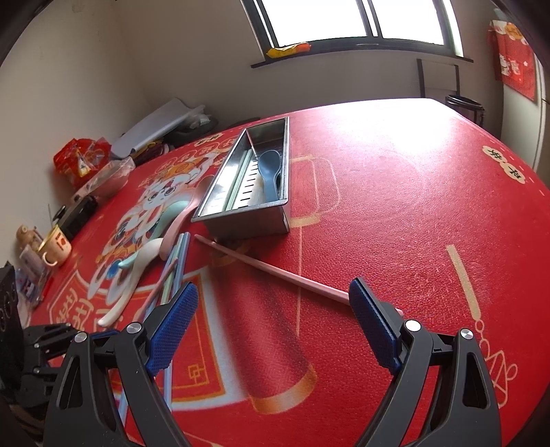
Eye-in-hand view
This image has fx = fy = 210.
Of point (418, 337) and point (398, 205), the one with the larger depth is point (398, 205).
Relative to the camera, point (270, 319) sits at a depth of 14.7 cm.
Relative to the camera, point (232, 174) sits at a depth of 29.9 cm.
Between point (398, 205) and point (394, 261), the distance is 7.0 cm.
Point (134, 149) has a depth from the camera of 76.2 cm.
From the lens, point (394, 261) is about 14.8 cm away.
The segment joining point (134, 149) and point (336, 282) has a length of 98.2 cm.
